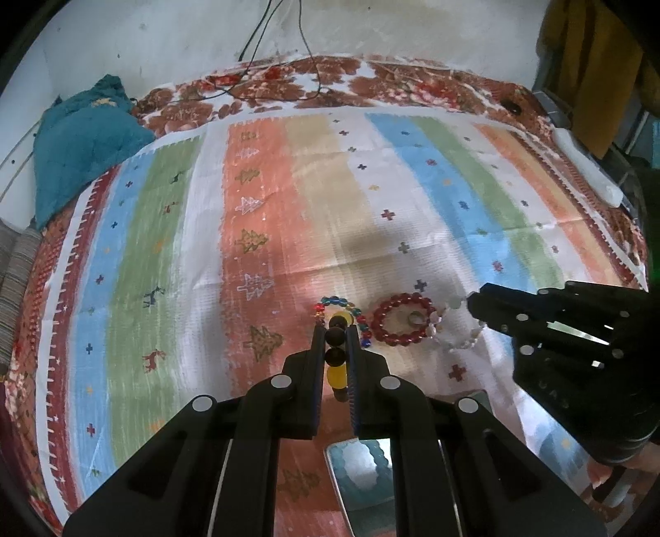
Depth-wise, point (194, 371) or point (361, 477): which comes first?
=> Point (361, 477)
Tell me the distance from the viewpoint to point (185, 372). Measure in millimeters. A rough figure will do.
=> 223 millimetres
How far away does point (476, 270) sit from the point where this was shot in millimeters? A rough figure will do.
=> 311 millimetres
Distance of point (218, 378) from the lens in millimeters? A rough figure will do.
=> 224 millimetres
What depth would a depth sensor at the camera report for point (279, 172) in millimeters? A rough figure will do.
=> 387 millimetres
